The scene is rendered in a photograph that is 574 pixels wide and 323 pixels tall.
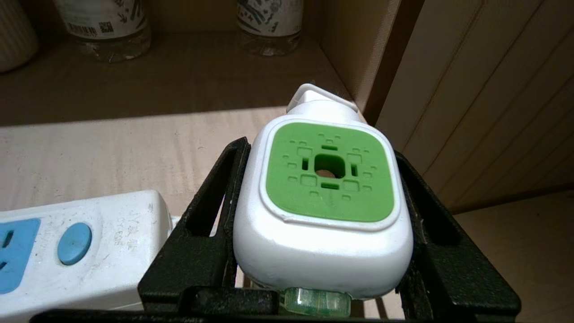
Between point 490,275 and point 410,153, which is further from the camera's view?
point 410,153

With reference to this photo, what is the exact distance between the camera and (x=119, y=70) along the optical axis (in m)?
0.286

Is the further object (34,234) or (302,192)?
(34,234)

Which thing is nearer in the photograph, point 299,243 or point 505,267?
point 299,243

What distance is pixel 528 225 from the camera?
3.882 feet

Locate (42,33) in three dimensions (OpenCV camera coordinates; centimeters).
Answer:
(-26.9, -14.1, 32.0)

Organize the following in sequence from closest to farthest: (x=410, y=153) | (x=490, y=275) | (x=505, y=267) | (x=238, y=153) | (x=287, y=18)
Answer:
(x=490, y=275) → (x=238, y=153) → (x=287, y=18) → (x=410, y=153) → (x=505, y=267)

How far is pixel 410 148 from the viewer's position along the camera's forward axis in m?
0.722

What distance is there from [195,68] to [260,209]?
0.263 metres

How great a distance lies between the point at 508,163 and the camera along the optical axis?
3.019ft

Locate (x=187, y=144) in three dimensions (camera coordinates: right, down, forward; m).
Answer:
(-0.078, -0.014, 0.226)

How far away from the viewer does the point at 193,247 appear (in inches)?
2.90

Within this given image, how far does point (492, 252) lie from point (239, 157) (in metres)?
1.315

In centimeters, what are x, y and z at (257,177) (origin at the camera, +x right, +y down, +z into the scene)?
(-0.8, 0.4, 8.3)

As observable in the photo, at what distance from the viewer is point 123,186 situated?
19.4cm

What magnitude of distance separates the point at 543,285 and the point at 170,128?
4.453 ft

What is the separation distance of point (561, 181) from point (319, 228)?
1558 millimetres

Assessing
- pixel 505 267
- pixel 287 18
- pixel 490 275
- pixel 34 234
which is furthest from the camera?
pixel 505 267

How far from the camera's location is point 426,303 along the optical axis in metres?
0.071

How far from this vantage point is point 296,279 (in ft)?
0.235

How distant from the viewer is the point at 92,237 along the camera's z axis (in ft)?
0.446

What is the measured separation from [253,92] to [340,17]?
0.117 meters

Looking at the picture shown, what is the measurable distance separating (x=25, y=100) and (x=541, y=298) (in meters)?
1.427
